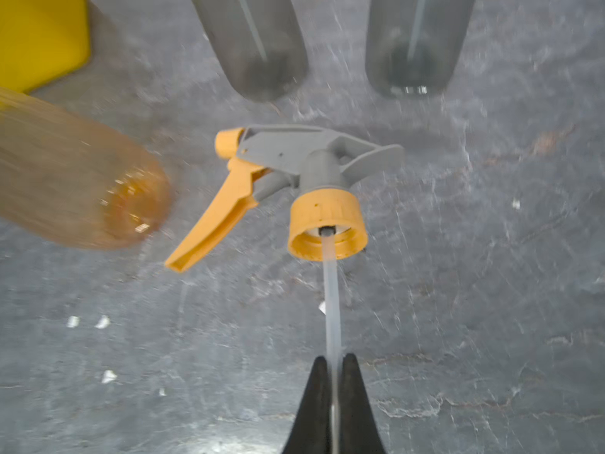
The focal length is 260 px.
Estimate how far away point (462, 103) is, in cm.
23.4
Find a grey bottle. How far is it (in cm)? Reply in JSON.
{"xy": [417, 31], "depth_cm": 19.3}
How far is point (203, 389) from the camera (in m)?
0.195
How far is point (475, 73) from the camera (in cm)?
24.1
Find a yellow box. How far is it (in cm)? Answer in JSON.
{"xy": [21, 41], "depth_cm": 28.3}
